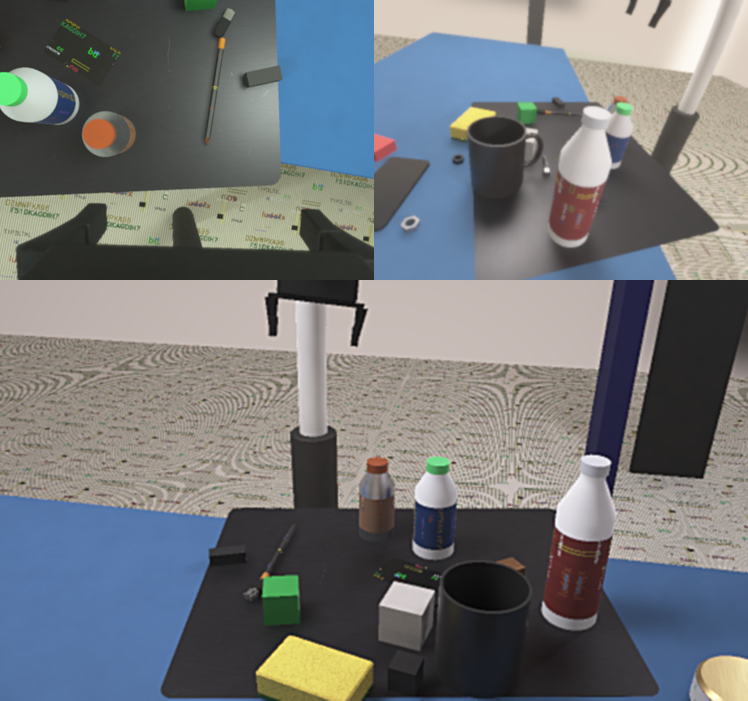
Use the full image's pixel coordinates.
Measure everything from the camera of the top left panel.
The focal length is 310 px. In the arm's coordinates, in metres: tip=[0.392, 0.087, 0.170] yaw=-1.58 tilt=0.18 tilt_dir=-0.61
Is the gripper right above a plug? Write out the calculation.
Plug: at (223, 23)
Where the gripper would land: (182, 166)
Offset right in the image ≈ 0.051 m
Offset up in the image ≈ 0.195 m
Image right, in the arm's axes = (cos(yaw), sin(yaw)) = (cos(-1.58), sin(-1.58)) = (-0.009, -1.000)
Image up, in the arm's axes = (-sin(yaw), cos(yaw)) = (1.000, -0.009)
Move = offset right × image right + offset up × image up = 0.051 × (-0.009, -1.000) + 0.195 × (1.000, -0.009) = (0.195, -0.053) m
Target = tip + move = (0.392, 0.087) + (0.195, -0.053) = (0.587, 0.034) m
Length of the move = √(0.195² + (-0.053)²) = 0.202 m
Lined up (within 0.02 m)? 0.202 ≥ 0.02, so no
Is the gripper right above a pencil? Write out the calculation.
Pencil: at (214, 89)
Where the gripper would land: (182, 166)
Offset right in the image ≈ 0.041 m
Offset up in the image ≈ 0.106 m
Image right, in the arm's axes = (cos(yaw), sin(yaw)) = (cos(-1.58), sin(-1.58)) = (-0.009, -1.000)
Image up, in the arm's axes = (-sin(yaw), cos(yaw)) = (1.000, -0.009)
Move = offset right × image right + offset up × image up = 0.041 × (-0.009, -1.000) + 0.106 × (1.000, -0.009) = (0.106, -0.042) m
Target = tip + move = (0.392, 0.087) + (0.106, -0.042) = (0.498, 0.045) m
Length of the move = √(0.106² + (-0.042)²) = 0.114 m
Lined up (within 0.02 m)? 0.114 ≥ 0.02, so no
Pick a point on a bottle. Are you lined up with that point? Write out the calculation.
Bottle: at (108, 134)
Where the gripper would land: (182, 166)
Offset right in the image ≈ -0.078 m
Offset up in the image ≈ 0.042 m
Image right, in the arm's axes = (cos(yaw), sin(yaw)) = (cos(-1.58), sin(-1.58)) = (-0.009, -1.000)
Image up, in the arm's axes = (-sin(yaw), cos(yaw)) = (1.000, -0.009)
Move = offset right × image right + offset up × image up = -0.078 × (-0.009, -1.000) + 0.042 × (1.000, -0.009) = (0.043, 0.078) m
Target = tip + move = (0.392, 0.087) + (0.043, 0.078) = (0.435, 0.165) m
Length of the move = √(0.043² + 0.078²) = 0.089 m
Lined up (within 0.02 m)? 0.089 ≥ 0.02, so no
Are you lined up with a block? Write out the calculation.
Block: at (263, 76)
Where the gripper would land: (182, 166)
Offset right in the image ≈ 0.106 m
Offset up in the image ≈ 0.126 m
Image right, in the arm's axes = (cos(yaw), sin(yaw)) = (cos(-1.58), sin(-1.58)) = (-0.009, -1.000)
Image up, in the arm's axes = (-sin(yaw), cos(yaw)) = (1.000, -0.009)
Move = offset right × image right + offset up × image up = 0.106 × (-0.009, -1.000) + 0.126 × (1.000, -0.009) = (0.125, -0.107) m
Target = tip + move = (0.392, 0.087) + (0.125, -0.107) = (0.517, -0.020) m
Length of the move = √(0.125² + (-0.107)²) = 0.165 m
Lined up (within 0.02 m)? 0.165 ≥ 0.02, so no
